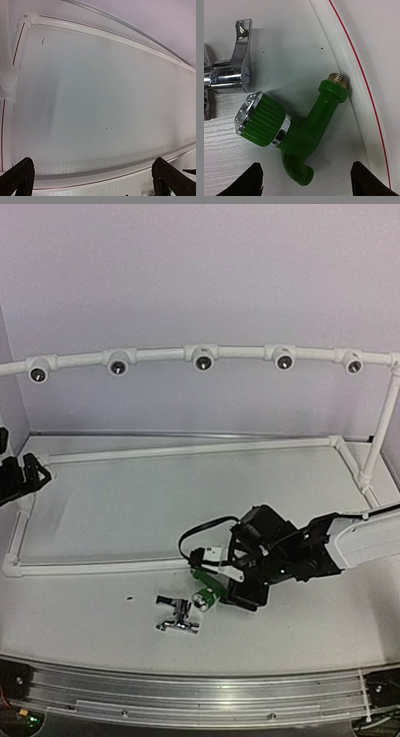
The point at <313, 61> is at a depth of 142 millimetres.
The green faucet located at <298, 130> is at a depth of 108 millimetres.
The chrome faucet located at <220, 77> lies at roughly 100 millimetres from the camera.
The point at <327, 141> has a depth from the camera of 137 millimetres.
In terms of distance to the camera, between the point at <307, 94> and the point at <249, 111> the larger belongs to the point at <307, 94>.
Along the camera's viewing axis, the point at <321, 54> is 145 millimetres out.
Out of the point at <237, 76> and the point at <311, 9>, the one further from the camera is the point at <311, 9>.
